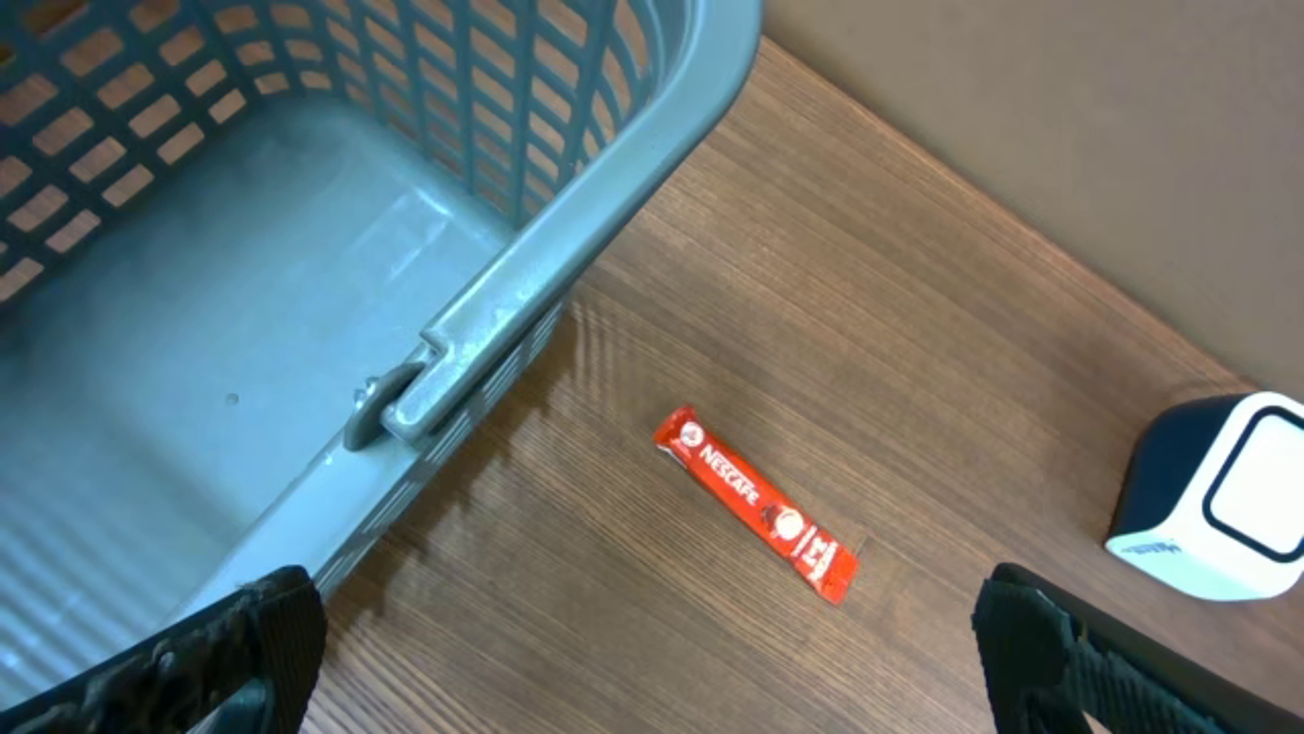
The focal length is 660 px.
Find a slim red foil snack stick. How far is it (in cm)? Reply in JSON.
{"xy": [822, 559], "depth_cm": 41.7}
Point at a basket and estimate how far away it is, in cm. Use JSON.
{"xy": [322, 182], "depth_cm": 40.4}
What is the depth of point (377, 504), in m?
0.137
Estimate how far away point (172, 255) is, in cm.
37.9
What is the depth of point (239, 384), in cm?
37.0
